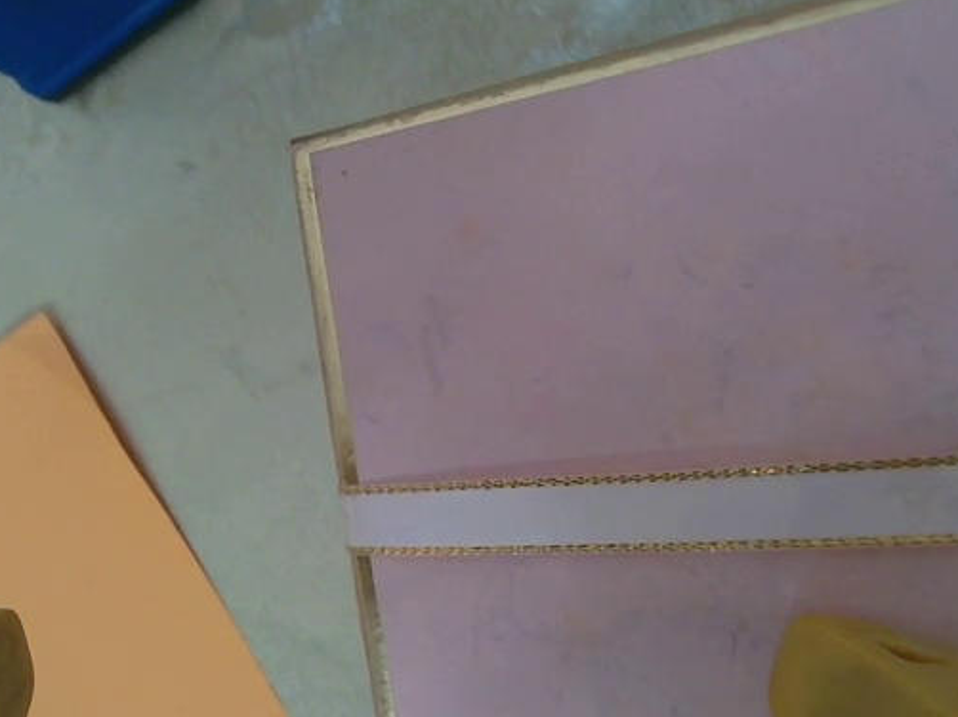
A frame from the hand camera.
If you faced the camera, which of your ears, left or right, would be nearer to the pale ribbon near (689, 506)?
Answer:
Left
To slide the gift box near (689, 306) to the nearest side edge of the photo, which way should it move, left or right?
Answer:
Right
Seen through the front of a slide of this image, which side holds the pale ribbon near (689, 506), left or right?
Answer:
Right
